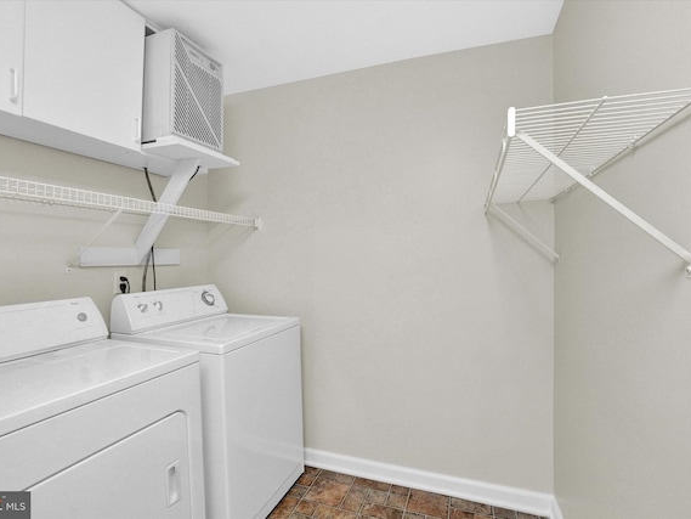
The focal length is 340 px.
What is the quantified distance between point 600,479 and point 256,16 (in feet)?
7.85

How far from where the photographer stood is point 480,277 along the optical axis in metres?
1.92

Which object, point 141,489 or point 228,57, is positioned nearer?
point 141,489

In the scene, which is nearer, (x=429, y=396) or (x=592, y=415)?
(x=592, y=415)

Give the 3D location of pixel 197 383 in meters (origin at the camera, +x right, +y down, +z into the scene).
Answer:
(-0.60, 0.50, 1.36)

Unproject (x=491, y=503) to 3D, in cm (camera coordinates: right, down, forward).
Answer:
(79, 133, 189)

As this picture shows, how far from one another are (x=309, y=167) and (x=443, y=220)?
929 mm

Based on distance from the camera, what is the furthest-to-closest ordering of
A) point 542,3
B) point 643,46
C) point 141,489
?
point 542,3 → point 141,489 → point 643,46

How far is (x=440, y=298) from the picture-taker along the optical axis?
199 cm

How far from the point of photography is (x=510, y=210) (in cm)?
187

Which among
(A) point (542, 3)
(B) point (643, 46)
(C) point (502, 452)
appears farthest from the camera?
(C) point (502, 452)

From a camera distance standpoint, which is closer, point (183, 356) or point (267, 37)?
point (183, 356)

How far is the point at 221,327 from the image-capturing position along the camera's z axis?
1826 mm

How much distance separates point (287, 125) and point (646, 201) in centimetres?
196

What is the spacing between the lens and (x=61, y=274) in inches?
62.3

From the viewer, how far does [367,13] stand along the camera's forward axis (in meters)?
1.66

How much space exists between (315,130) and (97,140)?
1.22m

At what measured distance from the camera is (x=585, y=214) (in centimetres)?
135

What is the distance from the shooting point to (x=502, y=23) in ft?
5.69

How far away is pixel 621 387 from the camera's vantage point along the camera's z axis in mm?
1074

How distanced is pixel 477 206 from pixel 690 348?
1.26 metres

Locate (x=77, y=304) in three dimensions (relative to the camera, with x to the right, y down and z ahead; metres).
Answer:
(-1.20, 0.20, 1.50)

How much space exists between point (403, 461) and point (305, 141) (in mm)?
2081
